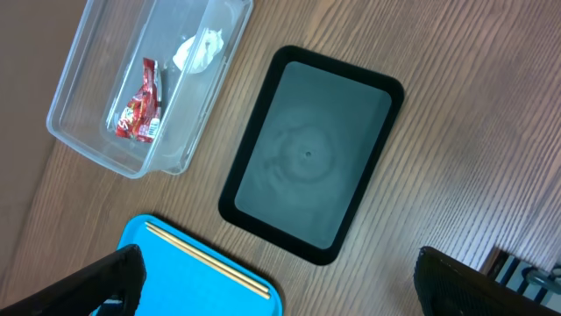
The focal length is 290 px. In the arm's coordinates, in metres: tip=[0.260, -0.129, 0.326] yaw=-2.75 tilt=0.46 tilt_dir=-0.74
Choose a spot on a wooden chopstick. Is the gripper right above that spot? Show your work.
Wooden chopstick: pixel (230, 272)
Spot straight below the gripper: (326, 177)
Error right in the image ~ -0.150 m
Error up in the image ~ -0.154 m
Image right, in the arm's axes = (cos(yaw), sin(yaw)) = (cos(-2.75), sin(-2.75)) = (-0.924, -0.382)
Image up, in the arm's axes = (-sin(yaw), cos(yaw)) = (0.382, -0.924)
Move = error right * image right + error up * image up = -0.150 * (-0.924, -0.382) + (-0.154) * (0.382, -0.924) = (0.080, 0.200) m
New position = tip + move = (0.260, -0.129) + (0.080, 0.200) = (0.340, 0.071) m
Distance to move = sqrt(0.080**2 + 0.200**2) = 0.215 m
Lined up (within 0.02 m)? 0.215 >= 0.02, so no
